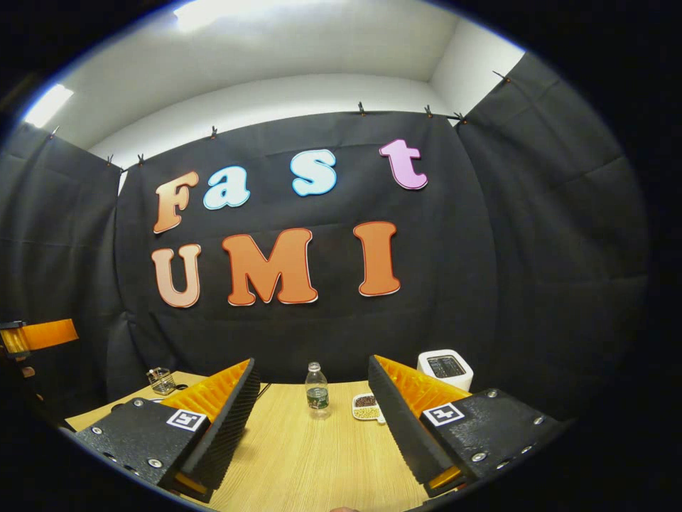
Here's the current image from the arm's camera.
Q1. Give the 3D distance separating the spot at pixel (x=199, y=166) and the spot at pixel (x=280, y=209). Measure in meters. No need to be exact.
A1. 0.50 m

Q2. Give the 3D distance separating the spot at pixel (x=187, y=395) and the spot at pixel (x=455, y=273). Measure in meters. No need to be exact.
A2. 0.92 m

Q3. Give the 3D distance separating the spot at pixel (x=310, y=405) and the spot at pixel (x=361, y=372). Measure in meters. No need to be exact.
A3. 0.35 m

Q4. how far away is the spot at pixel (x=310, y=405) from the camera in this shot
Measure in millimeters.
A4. 468 mm

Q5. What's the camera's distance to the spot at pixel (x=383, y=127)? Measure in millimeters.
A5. 903 mm

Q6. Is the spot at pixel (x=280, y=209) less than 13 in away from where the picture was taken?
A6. no

